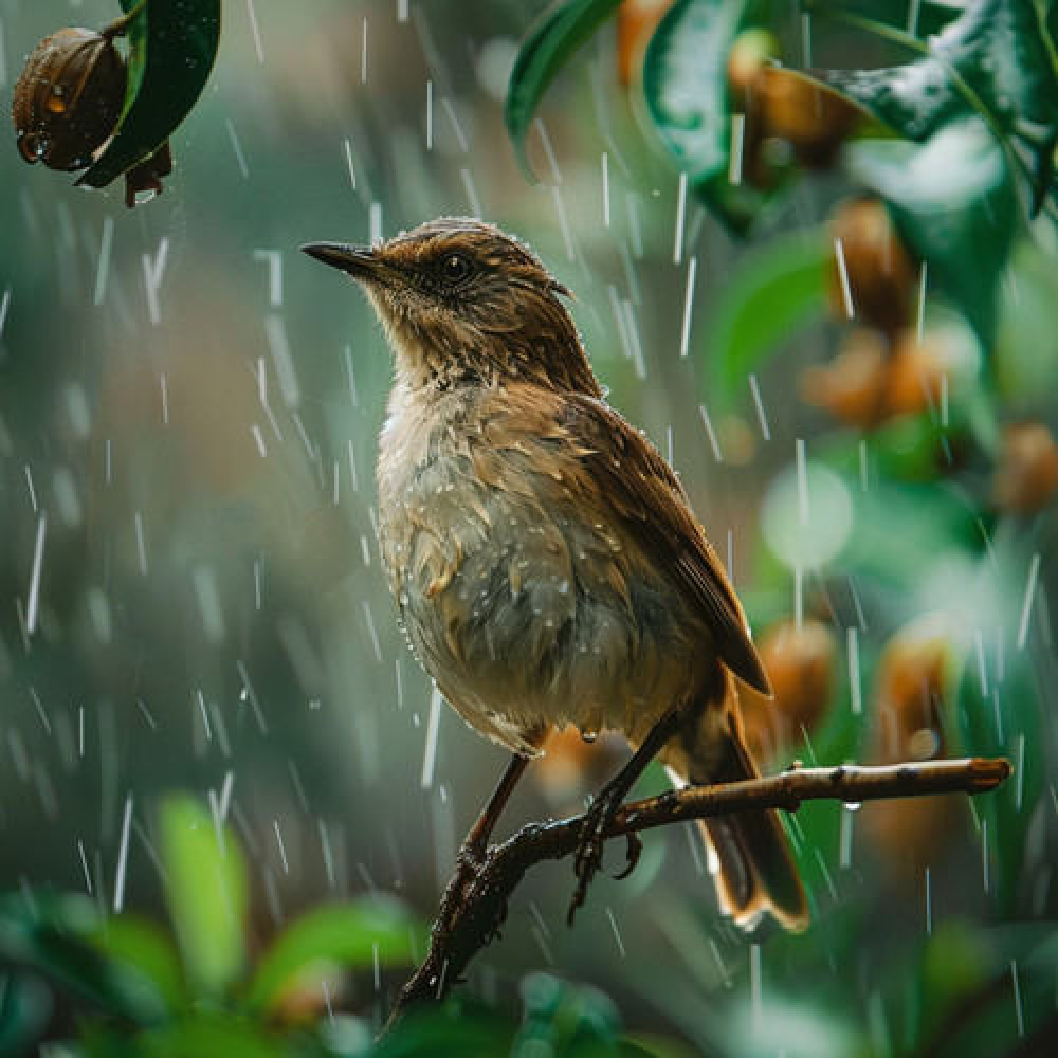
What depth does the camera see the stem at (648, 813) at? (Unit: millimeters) 354 mm
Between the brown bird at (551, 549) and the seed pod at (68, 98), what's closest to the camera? the seed pod
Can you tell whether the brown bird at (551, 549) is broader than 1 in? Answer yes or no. yes
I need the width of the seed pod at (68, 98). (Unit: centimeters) 2.2 cm
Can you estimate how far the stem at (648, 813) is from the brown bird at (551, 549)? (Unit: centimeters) 5.6 cm
